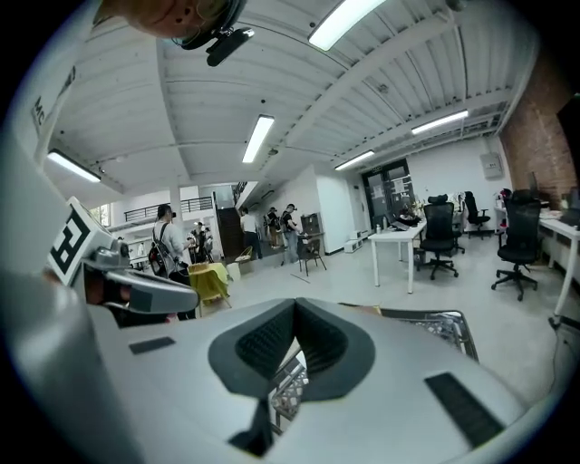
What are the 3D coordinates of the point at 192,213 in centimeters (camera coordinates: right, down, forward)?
(-622.1, -106.3, 714.2)

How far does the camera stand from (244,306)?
6.280ft

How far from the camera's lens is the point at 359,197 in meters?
4.902

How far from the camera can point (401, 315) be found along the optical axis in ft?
1.494

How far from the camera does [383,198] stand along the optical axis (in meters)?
4.600

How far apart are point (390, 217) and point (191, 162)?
4.019 meters

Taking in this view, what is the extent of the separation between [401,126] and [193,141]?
166.84 inches

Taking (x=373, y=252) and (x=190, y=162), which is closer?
(x=373, y=252)

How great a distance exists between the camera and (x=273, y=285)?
8.364ft

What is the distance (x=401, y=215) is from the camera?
90.93 inches

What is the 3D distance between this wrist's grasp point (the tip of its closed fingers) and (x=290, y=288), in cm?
243.3

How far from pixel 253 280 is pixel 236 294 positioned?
0.622 metres

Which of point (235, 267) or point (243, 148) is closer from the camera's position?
point (243, 148)

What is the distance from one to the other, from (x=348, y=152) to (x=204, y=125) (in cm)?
354.4

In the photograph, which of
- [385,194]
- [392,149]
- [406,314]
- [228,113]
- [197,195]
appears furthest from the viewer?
[197,195]

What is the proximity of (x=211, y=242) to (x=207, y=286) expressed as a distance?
2456 millimetres

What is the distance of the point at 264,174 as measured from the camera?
376.4 centimetres

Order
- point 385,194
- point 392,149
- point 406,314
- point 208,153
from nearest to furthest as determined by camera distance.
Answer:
point 406,314 → point 208,153 → point 392,149 → point 385,194

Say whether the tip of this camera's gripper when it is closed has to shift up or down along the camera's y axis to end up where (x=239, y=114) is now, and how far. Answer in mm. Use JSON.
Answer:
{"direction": "up", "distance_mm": 1806}

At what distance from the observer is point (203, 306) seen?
1921 millimetres

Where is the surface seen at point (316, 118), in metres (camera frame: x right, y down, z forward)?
(0.332, -1.745, 1.757)

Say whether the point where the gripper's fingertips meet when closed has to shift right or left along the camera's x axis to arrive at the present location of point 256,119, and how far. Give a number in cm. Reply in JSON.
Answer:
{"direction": "left", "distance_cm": 62.3}

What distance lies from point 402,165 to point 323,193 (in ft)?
10.209

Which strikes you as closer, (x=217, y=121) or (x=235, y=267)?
(x=217, y=121)

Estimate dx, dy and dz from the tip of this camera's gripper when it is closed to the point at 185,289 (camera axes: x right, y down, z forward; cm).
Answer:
(-10.9, 0.9, 0.8)

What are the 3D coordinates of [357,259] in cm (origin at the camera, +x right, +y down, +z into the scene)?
(148.0, 68.4, 306.0)

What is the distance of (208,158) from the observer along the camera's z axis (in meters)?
2.528
